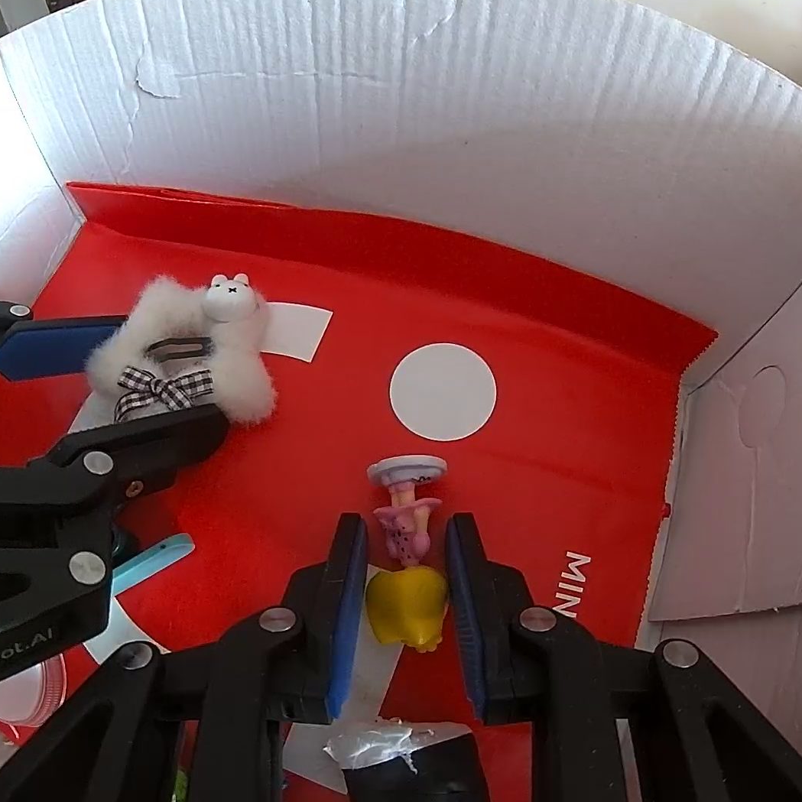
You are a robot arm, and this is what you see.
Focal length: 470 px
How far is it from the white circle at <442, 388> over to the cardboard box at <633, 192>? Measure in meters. 0.08 m.
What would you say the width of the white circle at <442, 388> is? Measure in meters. 0.03 m.
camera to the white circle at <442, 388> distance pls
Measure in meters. 0.14 m.
